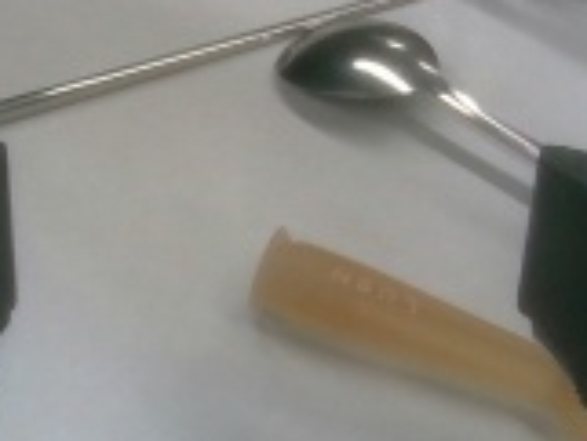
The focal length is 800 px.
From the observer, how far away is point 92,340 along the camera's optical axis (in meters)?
0.193

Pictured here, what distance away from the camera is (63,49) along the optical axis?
248 mm

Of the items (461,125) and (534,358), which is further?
(461,125)

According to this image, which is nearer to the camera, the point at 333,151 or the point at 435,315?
the point at 435,315

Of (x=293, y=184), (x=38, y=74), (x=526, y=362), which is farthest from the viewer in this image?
(x=38, y=74)

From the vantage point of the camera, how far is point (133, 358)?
7.49 inches

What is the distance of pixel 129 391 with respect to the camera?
0.186m

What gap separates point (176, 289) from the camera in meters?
0.200

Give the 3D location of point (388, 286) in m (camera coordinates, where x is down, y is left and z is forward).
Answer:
(0.014, -0.021, 0.185)

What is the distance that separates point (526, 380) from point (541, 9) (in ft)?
0.414

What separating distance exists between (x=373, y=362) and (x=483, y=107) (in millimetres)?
84

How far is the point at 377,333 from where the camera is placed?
18.0 cm

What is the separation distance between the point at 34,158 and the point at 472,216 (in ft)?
0.400

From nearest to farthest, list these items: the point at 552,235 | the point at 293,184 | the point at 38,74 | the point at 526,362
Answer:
the point at 552,235, the point at 526,362, the point at 293,184, the point at 38,74

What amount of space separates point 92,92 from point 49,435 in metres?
0.105

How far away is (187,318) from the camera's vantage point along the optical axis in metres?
0.196

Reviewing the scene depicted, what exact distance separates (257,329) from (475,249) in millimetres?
58

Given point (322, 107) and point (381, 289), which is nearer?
point (381, 289)

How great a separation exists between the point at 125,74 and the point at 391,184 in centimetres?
8.8

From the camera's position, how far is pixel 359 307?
18.1 cm

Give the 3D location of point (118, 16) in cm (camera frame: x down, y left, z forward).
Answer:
(-6.8, 5.8, 25.5)

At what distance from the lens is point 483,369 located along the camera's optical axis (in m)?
0.178

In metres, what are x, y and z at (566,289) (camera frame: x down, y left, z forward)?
(0.008, -0.031, 0.097)
